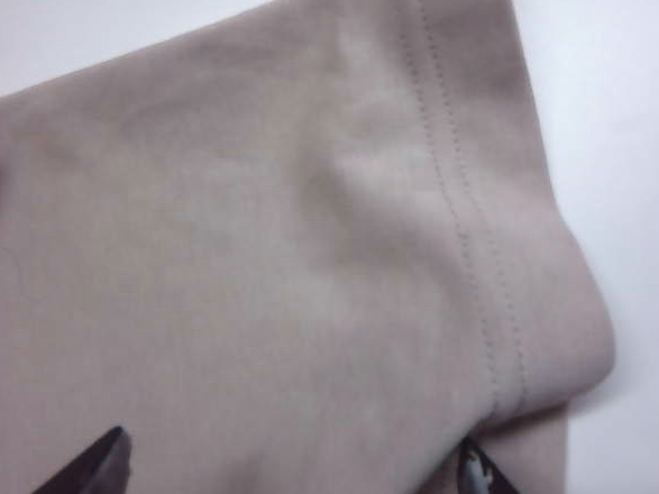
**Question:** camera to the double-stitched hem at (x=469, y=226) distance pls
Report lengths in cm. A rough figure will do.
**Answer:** 12 centimeters.

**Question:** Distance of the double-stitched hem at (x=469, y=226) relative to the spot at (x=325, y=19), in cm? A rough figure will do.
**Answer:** 7 centimeters.

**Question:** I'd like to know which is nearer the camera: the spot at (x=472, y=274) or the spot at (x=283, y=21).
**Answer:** The spot at (x=472, y=274).

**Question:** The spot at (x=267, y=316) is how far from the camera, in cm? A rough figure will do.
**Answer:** 14 centimeters.

